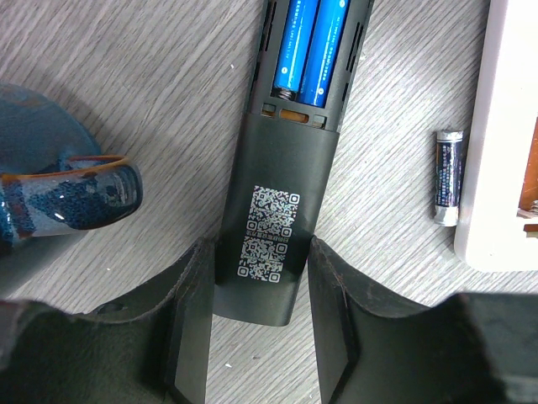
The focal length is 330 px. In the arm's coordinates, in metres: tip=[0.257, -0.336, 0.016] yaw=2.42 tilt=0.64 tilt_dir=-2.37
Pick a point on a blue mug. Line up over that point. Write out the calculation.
Blue mug: at (59, 194)
Going straight down, the gripper lands at: (262, 244)
Gap right in the image: about -0.047 m
Gap up in the image: about 0.038 m
Image right, in the arm's axes = (cos(yaw), sin(yaw)) = (cos(2.42), sin(2.42)) = (-0.751, 0.661)
Image up, in the arm's axes = (-sin(yaw), cos(yaw)) = (-0.661, -0.751)
Move = gap right * image right + gap up * image up = -0.047 * (-0.751, 0.661) + 0.038 * (-0.661, -0.751) = (0.010, -0.060) m
Goal = tip + move = (0.257, -0.336) + (0.010, -0.060) = (0.267, -0.396) m
Length of the move = sqrt(0.010^2 + (-0.060)^2) = 0.061 m
Lined up already (within 0.02 m)? 0.061 >= 0.02, so no
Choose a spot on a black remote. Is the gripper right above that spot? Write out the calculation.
Black remote: at (277, 210)
Going straight down, the gripper lands at: (262, 244)
Gap right in the image: about 0.006 m
Gap up in the image: about 0.019 m
Image right, in the arm's axes = (cos(yaw), sin(yaw)) = (cos(2.42), sin(2.42)) = (-0.751, 0.661)
Image up, in the arm's axes = (-sin(yaw), cos(yaw)) = (-0.661, -0.751)
Move = gap right * image right + gap up * image up = 0.006 * (-0.751, 0.661) + 0.019 * (-0.661, -0.751) = (-0.017, -0.010) m
Goal = tip + move = (0.257, -0.336) + (-0.017, -0.010) = (0.240, -0.346) m
Length of the move = sqrt((-0.017)^2 + (-0.010)^2) = 0.01972 m
Lined up (within 0.02 m)? 0.01972 < 0.02, so yes
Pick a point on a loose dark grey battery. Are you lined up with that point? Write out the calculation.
Loose dark grey battery: at (448, 176)
Going straight down, the gripper lands at: (262, 244)
Gap right in the image: about 0.081 m
Gap up in the image: about 0.032 m
Image right, in the arm's axes = (cos(yaw), sin(yaw)) = (cos(2.42), sin(2.42)) = (-0.751, 0.661)
Image up, in the arm's axes = (-sin(yaw), cos(yaw)) = (-0.661, -0.751)
Move = gap right * image right + gap up * image up = 0.081 * (-0.751, 0.661) + 0.032 * (-0.661, -0.751) = (-0.082, 0.030) m
Goal = tip + move = (0.257, -0.336) + (-0.082, 0.030) = (0.175, -0.306) m
Length of the move = sqrt((-0.082)^2 + 0.030^2) = 0.087 m
Lined up (within 0.02 m)? 0.087 >= 0.02, so no
